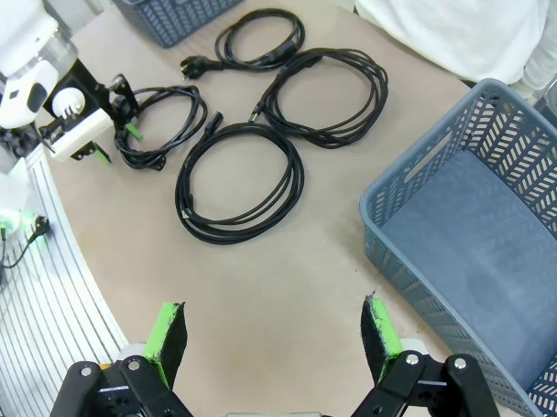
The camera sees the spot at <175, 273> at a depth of 39.6 cm.
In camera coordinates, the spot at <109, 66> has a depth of 57.9 cm.
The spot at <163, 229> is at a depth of 42.1 cm.
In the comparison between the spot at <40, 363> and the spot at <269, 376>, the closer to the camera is the spot at <269, 376>.
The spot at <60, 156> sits 30.1 cm from the camera.
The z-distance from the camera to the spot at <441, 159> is 34.5 cm.
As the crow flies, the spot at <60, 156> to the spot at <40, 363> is 53.2 cm.
